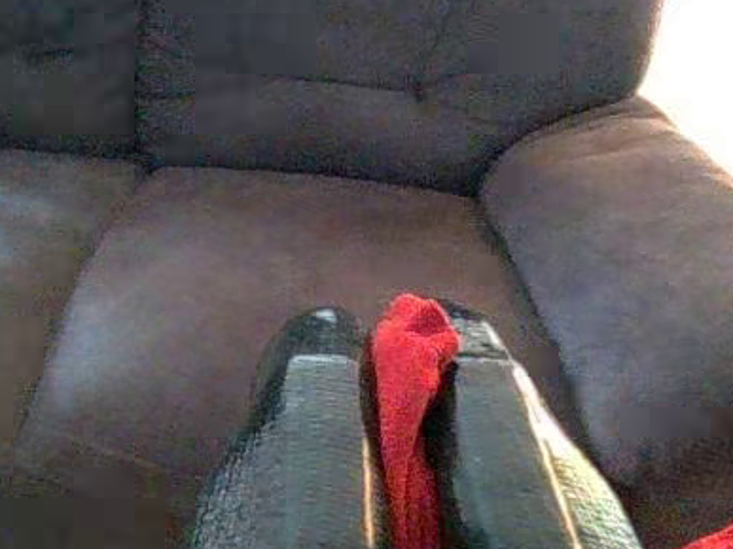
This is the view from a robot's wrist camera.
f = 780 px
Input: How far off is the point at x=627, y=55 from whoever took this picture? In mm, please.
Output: approx. 1025 millimetres
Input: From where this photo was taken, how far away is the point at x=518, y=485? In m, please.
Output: approx. 0.060 metres
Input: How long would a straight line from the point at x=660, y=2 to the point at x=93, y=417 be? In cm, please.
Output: approx. 88.0 centimetres
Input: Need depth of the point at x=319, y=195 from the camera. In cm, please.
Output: approx. 94.1 centimetres
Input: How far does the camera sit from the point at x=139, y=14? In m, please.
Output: approx. 0.975 metres
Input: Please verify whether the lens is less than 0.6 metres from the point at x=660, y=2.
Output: no
